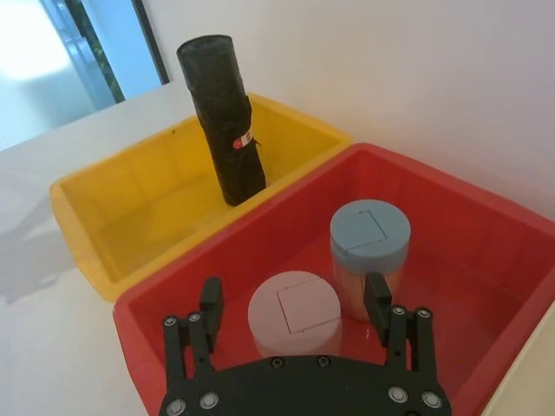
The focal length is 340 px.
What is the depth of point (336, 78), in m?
0.381
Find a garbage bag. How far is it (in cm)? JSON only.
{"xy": [224, 120], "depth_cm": 29.6}
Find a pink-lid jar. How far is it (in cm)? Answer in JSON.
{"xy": [292, 315], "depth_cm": 17.9}
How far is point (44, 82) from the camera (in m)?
2.024
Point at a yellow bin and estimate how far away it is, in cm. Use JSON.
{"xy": [131, 199], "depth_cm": 38.1}
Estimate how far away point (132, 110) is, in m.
0.597
